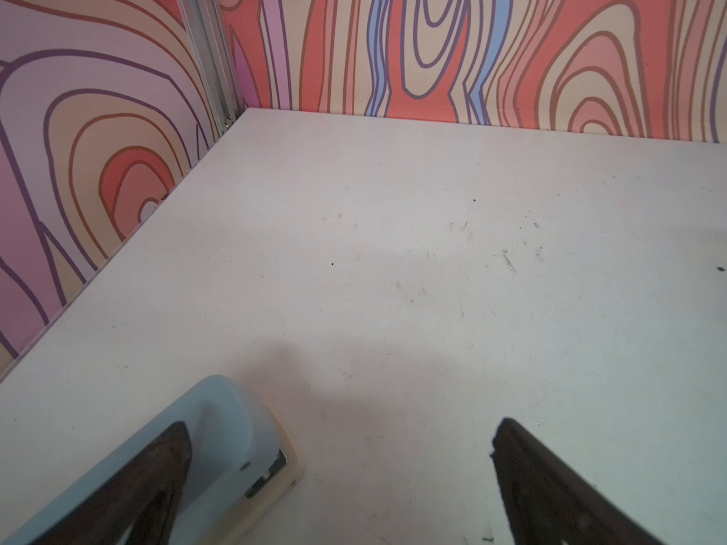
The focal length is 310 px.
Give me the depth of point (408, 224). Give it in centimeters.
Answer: 27 centimeters.
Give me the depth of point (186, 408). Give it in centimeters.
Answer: 11 centimeters.
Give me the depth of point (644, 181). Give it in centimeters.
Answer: 31 centimeters.
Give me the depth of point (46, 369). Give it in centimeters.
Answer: 17 centimeters.
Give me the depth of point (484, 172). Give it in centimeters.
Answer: 31 centimeters.
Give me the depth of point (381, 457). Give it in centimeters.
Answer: 16 centimeters.
